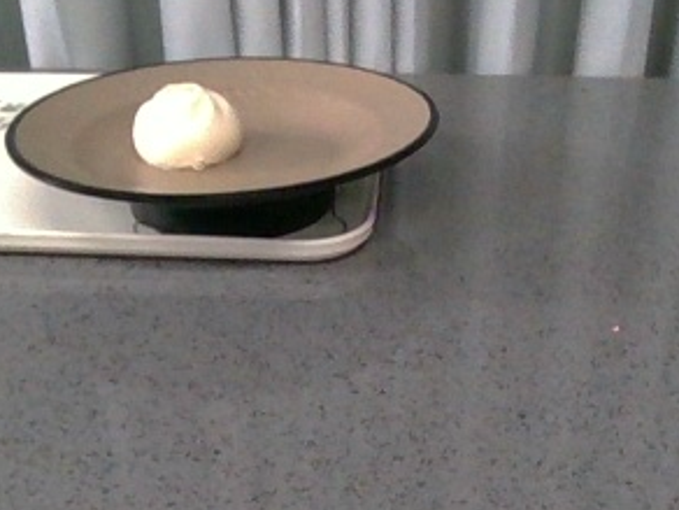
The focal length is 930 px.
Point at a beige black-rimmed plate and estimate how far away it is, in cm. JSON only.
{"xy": [324, 124], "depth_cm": 54.7}
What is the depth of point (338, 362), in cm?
38.6
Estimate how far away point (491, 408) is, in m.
0.359
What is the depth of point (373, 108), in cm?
53.7
